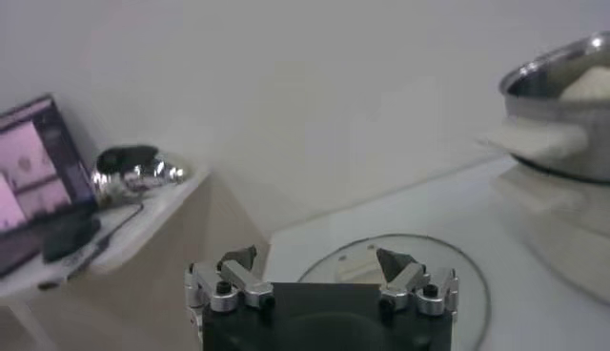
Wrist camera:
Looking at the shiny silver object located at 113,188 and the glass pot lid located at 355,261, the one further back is the shiny silver object.
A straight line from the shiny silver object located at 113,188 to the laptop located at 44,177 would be 7.7 in long.
